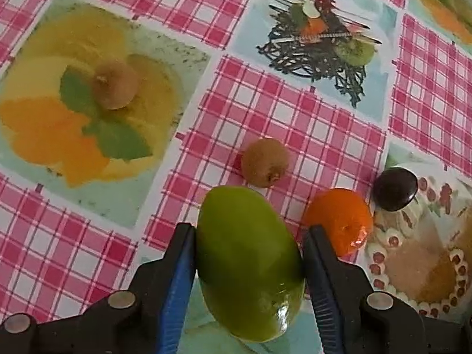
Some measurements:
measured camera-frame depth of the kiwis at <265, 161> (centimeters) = 17.9
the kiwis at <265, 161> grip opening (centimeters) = 2.6
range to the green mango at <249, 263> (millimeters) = 103
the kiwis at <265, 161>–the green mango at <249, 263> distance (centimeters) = 8.1
